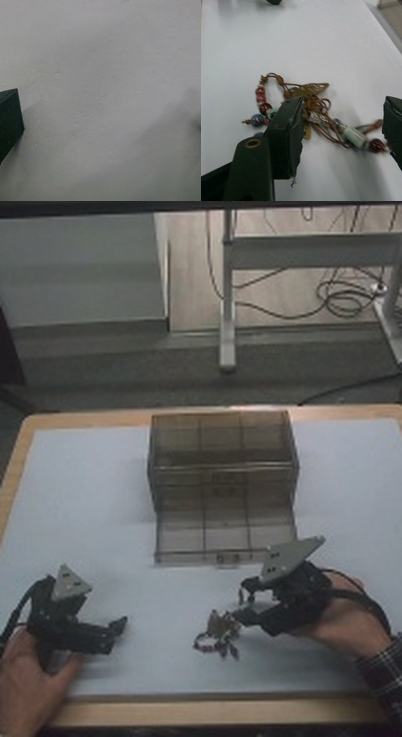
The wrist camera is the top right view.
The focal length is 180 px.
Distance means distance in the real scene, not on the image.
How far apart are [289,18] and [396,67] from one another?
126mm

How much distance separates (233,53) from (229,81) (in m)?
0.034

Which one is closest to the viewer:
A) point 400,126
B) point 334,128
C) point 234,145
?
point 400,126

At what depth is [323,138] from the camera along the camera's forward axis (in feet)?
0.435

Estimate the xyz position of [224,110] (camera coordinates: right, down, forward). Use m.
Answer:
(-0.062, 0.008, 0.160)

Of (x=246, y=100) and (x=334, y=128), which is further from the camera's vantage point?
(x=246, y=100)

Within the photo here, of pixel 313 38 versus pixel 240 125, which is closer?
pixel 240 125

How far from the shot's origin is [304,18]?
20.2 centimetres

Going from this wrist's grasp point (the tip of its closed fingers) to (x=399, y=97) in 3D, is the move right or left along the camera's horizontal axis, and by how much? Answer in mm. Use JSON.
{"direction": "right", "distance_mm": 54}

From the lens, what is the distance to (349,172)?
118 mm

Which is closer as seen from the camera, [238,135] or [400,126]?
[400,126]

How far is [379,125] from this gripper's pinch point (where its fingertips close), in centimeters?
3.7

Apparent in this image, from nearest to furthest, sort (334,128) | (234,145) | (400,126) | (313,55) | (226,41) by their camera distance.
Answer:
(400,126) < (334,128) < (234,145) < (313,55) < (226,41)

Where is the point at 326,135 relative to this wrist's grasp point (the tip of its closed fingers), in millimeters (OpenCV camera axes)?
(-7, 19, 19)

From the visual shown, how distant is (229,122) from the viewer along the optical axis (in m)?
0.154

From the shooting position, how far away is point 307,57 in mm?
174

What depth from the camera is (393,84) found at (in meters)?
0.145

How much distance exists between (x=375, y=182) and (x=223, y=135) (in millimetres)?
116

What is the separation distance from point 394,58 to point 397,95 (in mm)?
40

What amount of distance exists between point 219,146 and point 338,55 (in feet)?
0.410

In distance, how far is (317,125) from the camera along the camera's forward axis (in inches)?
5.18

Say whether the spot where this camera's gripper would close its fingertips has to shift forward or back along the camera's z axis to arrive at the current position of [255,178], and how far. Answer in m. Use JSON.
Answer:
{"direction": "back", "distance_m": 0.056}

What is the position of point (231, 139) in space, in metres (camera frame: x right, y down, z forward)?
(-0.052, 0.030, 0.147)

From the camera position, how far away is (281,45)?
0.611 ft

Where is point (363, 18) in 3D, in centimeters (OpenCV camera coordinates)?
(6.7, -9.0, 18.9)

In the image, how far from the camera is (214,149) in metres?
0.145

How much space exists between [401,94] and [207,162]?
0.514 ft
